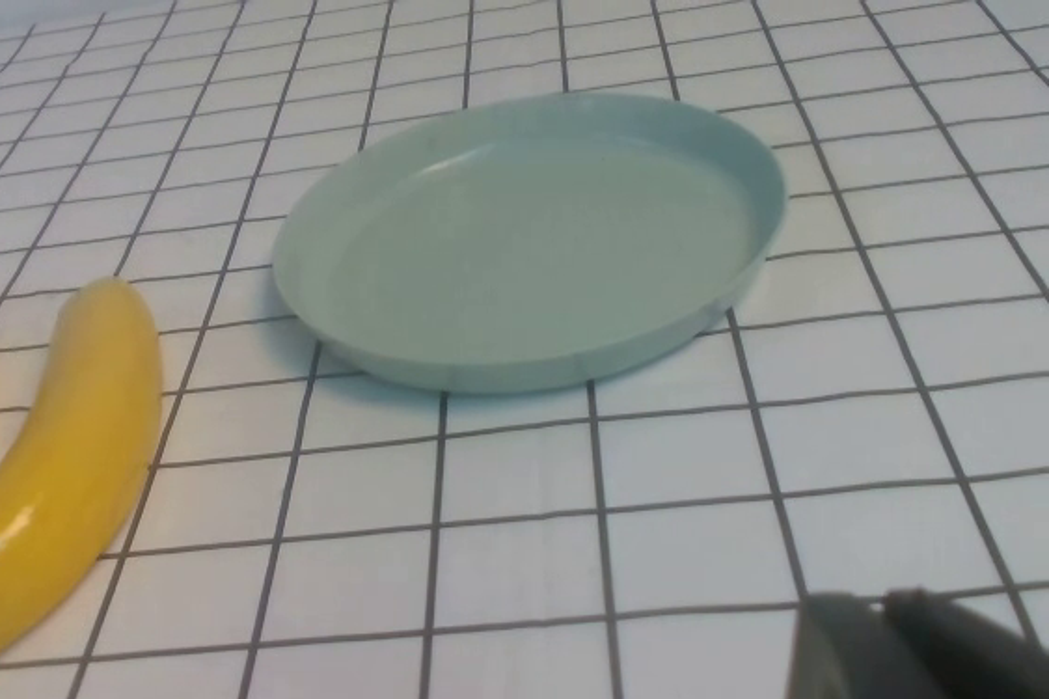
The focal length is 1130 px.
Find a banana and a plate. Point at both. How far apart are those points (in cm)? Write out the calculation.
Banana: at (12, 554), depth ≈ 34.1 cm
Plate: at (550, 241), depth ≈ 48.5 cm
Gap in the image plane ≈ 21.4 cm
Depth gap = 48.5 - 34.1 = 14.4 cm
Total distance = sqrt(gap in the image plane^2 + depth gap^2) = sqrt(21.4^2 + 14.4^2) = 25.8 cm
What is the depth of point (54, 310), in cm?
52.2
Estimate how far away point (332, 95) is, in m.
0.666
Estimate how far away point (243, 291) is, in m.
0.505
